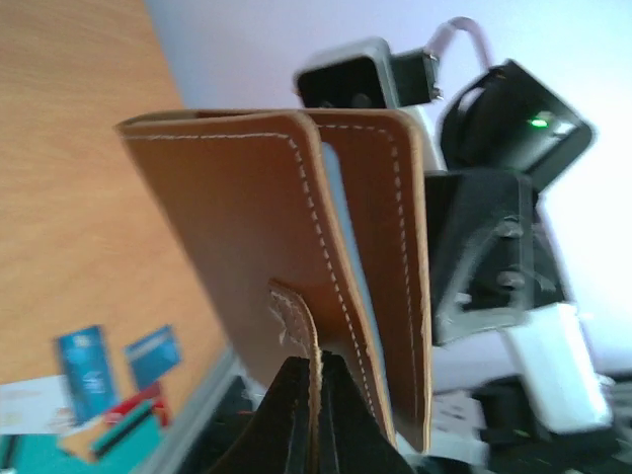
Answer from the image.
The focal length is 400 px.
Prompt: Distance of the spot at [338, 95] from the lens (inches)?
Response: 7.1 in.

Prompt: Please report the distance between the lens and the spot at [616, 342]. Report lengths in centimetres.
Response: 68.9 cm.

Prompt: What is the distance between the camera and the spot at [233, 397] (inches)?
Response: 22.9 in.

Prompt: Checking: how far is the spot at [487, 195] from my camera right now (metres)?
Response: 0.154 m.

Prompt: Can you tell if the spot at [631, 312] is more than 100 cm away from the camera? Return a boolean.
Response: False

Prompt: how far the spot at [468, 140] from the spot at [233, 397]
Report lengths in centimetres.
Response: 50.1 cm.

